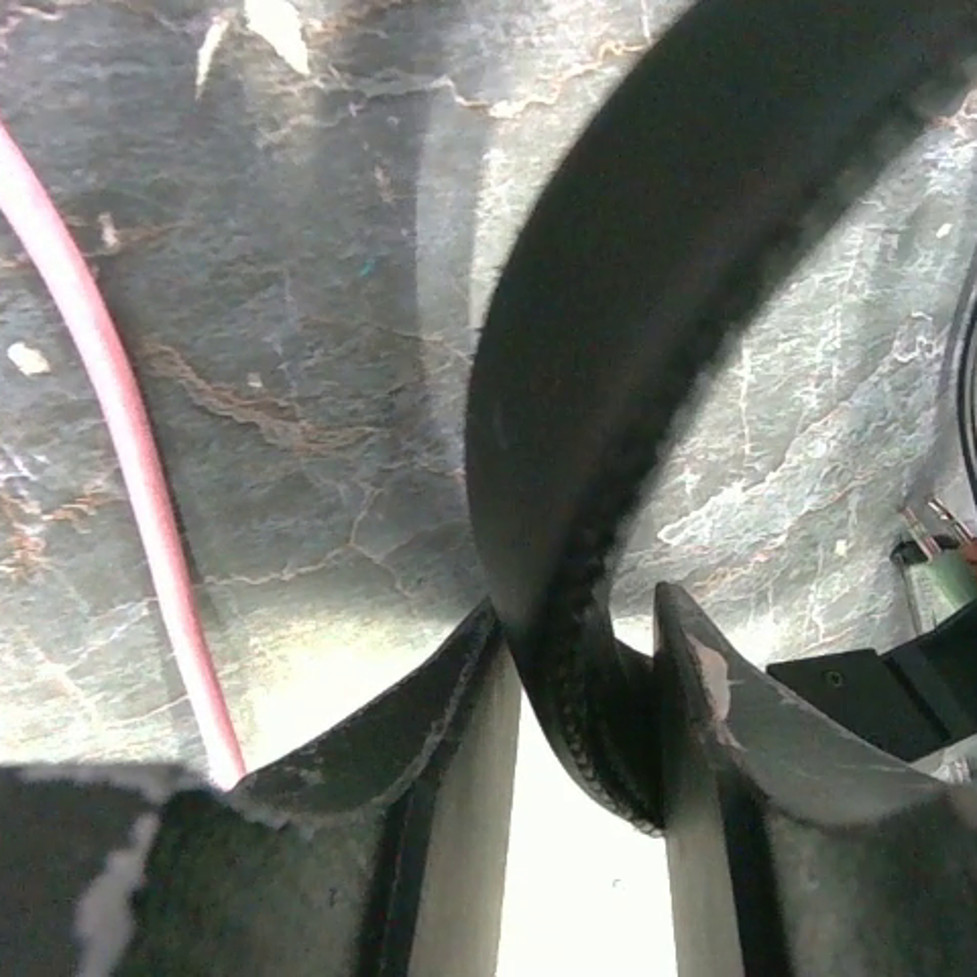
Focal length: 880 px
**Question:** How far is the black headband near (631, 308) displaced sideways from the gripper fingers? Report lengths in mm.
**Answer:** right 5mm

